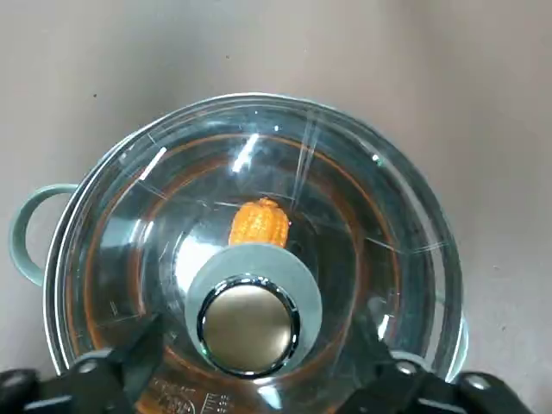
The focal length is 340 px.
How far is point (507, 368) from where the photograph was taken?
1.136 feet

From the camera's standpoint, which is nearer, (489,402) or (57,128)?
(489,402)

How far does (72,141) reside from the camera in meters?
0.335

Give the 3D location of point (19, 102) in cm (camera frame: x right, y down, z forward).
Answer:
(-26.0, -11.1, 33.4)

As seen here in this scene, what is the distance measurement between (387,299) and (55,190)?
22.6cm

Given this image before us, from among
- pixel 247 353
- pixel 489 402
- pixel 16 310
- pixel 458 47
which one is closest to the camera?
pixel 489 402

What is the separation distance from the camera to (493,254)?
0.350m

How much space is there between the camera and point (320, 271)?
0.809 feet

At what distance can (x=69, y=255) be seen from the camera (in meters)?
0.202

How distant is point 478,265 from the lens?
1.145ft

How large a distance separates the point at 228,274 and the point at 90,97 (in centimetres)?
29.2

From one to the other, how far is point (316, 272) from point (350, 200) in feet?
0.198

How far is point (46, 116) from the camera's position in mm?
335

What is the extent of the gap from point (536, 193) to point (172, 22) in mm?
424

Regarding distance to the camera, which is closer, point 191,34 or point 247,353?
point 247,353

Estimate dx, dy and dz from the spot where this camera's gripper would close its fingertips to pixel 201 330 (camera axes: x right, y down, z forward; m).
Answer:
(-0.024, 0.001, -0.013)

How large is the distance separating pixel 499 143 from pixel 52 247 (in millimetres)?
414

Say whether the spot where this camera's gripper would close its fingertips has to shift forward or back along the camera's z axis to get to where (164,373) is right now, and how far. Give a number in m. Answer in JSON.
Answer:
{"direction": "forward", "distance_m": 0.067}

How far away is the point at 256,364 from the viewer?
14.4cm

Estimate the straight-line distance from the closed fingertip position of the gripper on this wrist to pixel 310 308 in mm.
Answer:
25

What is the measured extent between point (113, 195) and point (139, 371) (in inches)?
5.01

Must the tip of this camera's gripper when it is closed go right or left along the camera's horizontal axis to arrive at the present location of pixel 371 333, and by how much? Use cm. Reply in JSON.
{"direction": "right", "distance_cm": 4.2}

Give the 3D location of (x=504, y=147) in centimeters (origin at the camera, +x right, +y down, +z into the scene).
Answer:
(24.2, -6.9, 35.4)

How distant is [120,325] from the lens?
22.7cm

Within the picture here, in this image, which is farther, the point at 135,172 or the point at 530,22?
the point at 530,22

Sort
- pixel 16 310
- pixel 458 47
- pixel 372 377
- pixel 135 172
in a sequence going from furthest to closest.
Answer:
1. pixel 458 47
2. pixel 16 310
3. pixel 135 172
4. pixel 372 377

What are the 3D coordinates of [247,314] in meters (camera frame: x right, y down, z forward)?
(-0.013, 0.044, 0.145)
